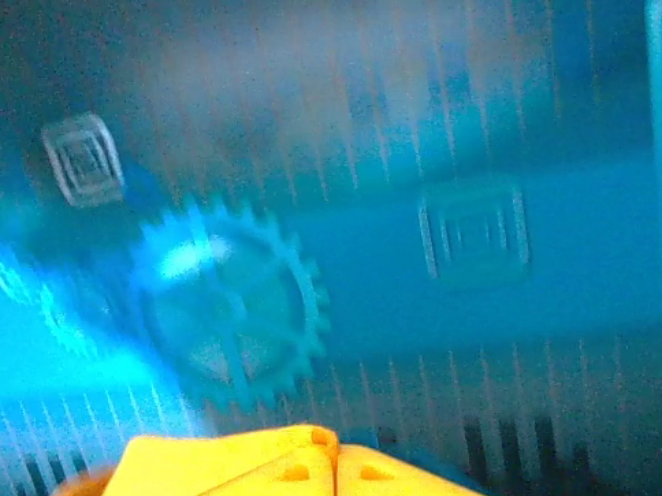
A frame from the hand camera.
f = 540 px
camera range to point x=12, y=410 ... 31 inches
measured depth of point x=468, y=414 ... 26 inches
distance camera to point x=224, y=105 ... 25 inches
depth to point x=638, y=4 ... 21 inches
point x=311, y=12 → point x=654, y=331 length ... 20 inches
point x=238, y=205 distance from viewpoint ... 26 inches
